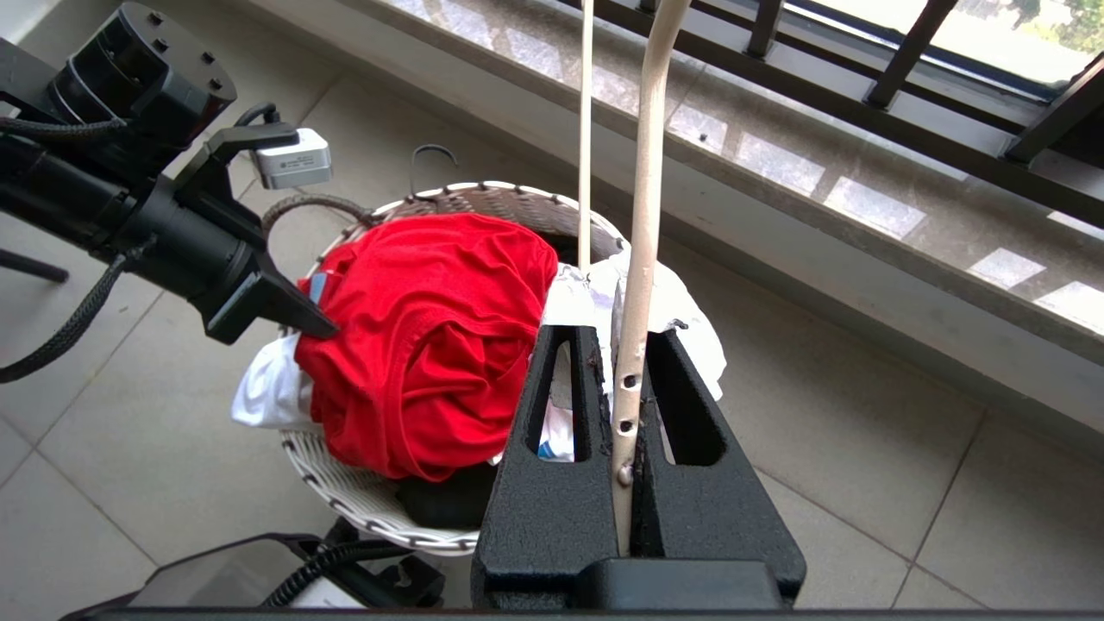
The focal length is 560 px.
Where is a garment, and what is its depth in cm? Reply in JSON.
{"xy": [435, 294], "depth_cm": 45.2}
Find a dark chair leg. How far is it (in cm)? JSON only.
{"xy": [28, 264], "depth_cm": 94.4}
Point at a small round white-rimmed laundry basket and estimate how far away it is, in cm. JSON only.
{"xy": [354, 490], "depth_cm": 52.8}
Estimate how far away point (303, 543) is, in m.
0.595
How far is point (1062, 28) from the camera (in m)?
0.460
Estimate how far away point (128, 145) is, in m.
0.280
